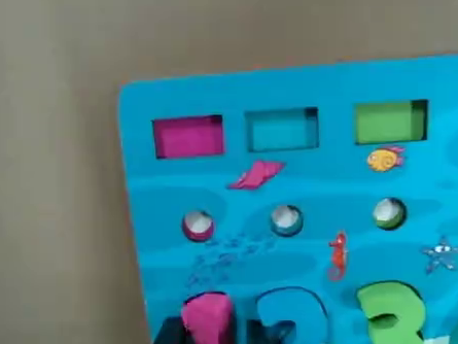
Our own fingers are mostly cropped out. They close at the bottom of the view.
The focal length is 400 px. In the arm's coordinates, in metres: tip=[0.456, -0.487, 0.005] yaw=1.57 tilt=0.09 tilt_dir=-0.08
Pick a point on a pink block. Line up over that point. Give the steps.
Pink block: at (208, 312)
Where the gripper would land: (217, 339)
Offset right in the image ≈ -0.002 m
Offset up in the image ≈ 0.015 m
Image right, in the arm's axes = (cos(yaw), sin(yaw)) = (cos(1.57), sin(1.57)) = (0.001, 1.000)
Image up, in the arm's axes = (-sin(yaw), cos(yaw)) = (-1.000, 0.001)
Move = offset right × image right + offset up × image up = -0.002 × (0.001, 1.000) + 0.015 × (-1.000, 0.001) = (-0.015, -0.002) m
New position = tip + move = (0.456, -0.487) + (-0.015, -0.002) = (0.441, -0.489) m
Length of the move = √((-0.015)² + (-0.002)²) = 0.015 m
Lined up before the move (within 0.02 m)? 0.015 < 0.02, so yes
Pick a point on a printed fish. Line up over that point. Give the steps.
Printed fish: at (384, 158)
Where the gripper would land: (217, 339)
Offset right in the image ≈ 0.063 m
Offset up in the image ≈ 0.069 m
Image right, in the arm's axes = (cos(yaw), sin(yaw)) = (cos(1.57), sin(1.57)) = (0.001, 1.000)
Image up, in the arm's axes = (-sin(yaw), cos(yaw)) = (-1.000, 0.001)
Move = offset right × image right + offset up × image up = 0.063 × (0.001, 1.000) + 0.069 × (-1.000, 0.001) = (-0.069, 0.063) m
New position = tip + move = (0.456, -0.487) + (-0.069, 0.063) = (0.387, -0.424) m
Length of the move = √((-0.069)² + 0.063²) = 0.093 m
Lined up before the move (within 0.02 m)? 0.093 ≥ 0.02, so no
